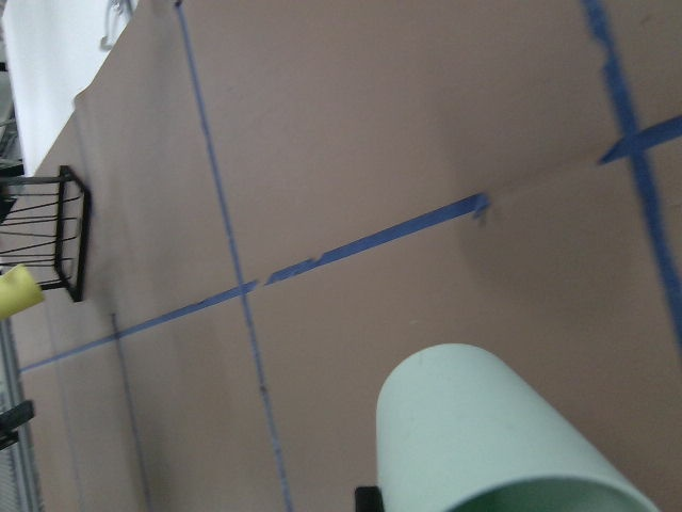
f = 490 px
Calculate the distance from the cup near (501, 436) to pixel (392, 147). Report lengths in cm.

The vector from the cup near (501, 436) to pixel (392, 147) has a length of 27.6 cm.

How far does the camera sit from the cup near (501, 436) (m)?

The cup near (501, 436) is at a depth of 0.128 m.

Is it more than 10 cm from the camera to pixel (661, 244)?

yep

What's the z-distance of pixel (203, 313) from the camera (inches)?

The camera sees pixel (203, 313) at a depth of 23.8 in.

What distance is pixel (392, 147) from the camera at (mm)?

Measured from the camera, pixel (392, 147) is 372 mm away.

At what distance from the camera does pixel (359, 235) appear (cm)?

The camera is separated from pixel (359, 235) by 40.6 cm.

